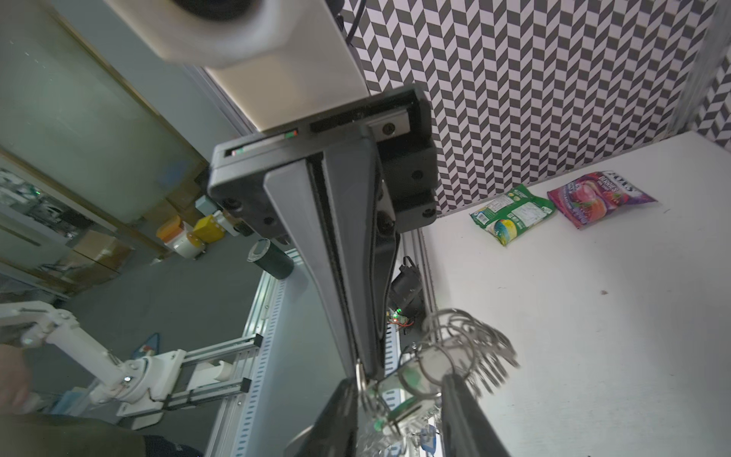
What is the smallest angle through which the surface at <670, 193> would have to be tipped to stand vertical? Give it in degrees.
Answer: 90°
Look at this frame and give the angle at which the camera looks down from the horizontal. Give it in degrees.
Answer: 40°
